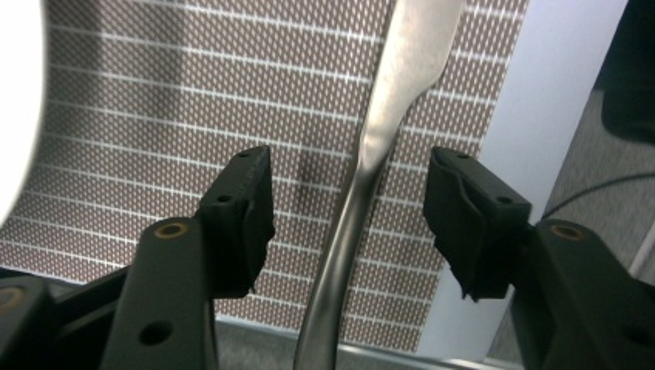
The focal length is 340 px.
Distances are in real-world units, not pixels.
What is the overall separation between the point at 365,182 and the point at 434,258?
4.2 centimetres

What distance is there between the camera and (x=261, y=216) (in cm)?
8.8

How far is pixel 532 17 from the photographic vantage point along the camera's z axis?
0.328 feet

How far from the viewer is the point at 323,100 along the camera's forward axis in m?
0.113

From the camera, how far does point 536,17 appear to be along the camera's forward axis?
100mm

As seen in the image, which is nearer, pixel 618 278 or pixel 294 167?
pixel 618 278

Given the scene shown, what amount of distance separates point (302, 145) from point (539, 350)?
8.7 centimetres

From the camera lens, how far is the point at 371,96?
10.9cm

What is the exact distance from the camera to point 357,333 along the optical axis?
0.143 meters

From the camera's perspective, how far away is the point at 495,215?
7.1cm

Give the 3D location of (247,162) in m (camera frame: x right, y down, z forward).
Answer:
(-0.021, -0.006, 0.090)

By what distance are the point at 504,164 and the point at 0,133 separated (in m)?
0.157

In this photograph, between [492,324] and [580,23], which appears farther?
[492,324]

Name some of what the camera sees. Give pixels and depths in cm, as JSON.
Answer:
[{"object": "metal utensil handle", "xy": [363, 185], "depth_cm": 11.7}]

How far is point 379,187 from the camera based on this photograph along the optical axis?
0.121 meters

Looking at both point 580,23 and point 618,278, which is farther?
point 580,23

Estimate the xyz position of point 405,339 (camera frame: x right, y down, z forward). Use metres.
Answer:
(0.033, 0.066, 0.142)
